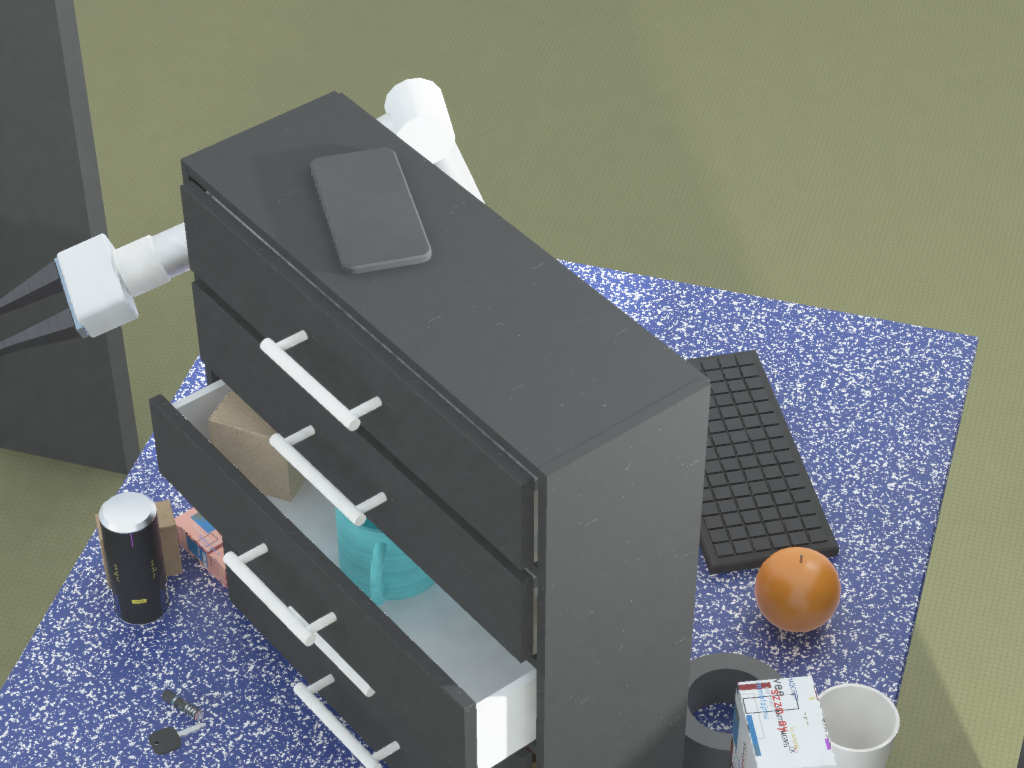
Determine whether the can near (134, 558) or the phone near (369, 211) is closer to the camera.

the phone

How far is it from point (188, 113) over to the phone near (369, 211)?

about 2.53 meters

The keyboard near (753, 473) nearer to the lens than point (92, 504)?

yes

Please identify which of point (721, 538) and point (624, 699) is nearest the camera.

point (624, 699)

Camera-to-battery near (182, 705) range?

about 2.18 meters

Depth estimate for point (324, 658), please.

about 2.14 meters

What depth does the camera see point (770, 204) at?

about 4.14 meters

